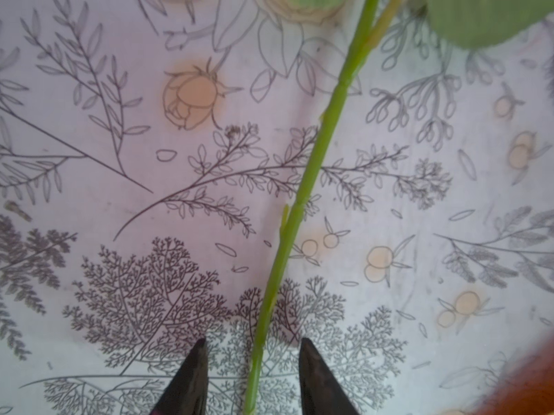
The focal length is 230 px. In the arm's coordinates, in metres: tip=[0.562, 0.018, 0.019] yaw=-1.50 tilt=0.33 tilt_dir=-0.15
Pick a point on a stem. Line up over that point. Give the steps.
Stem: at (305, 188)
Where the gripper would land: (252, 344)
Error right in the picture ≈ 0.020 m
Error up in the picture ≈ 0.062 m
Picture right, in the arm's axes = (cos(yaw), sin(yaw)) = (cos(-1.50), sin(-1.50)) = (0.071, -0.997)
Picture up, in the arm's axes = (-sin(yaw), cos(yaw)) = (0.997, 0.071)
Move = error right * picture right + error up * picture up = 0.020 * (0.071, -0.997) + 0.062 * (0.997, 0.071) = (0.063, -0.016) m
New position = tip + move = (0.562, 0.018) + (0.063, -0.016) = (0.625, 0.002) m
Length of the move = sqrt(0.063^2 + (-0.016)^2) = 0.065 m
Lined up before the move (within 0.02 m)? 0.065 >= 0.02, so no
